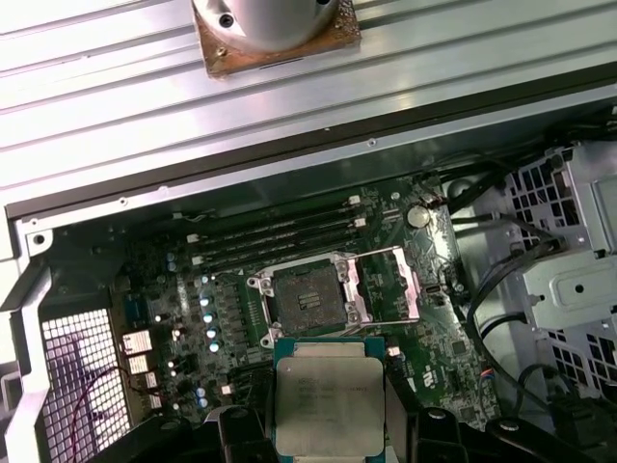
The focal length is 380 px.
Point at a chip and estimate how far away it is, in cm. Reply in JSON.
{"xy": [309, 298], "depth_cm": 34.4}
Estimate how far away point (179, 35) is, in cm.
38.2
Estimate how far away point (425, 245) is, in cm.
34.8
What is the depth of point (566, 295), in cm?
26.3
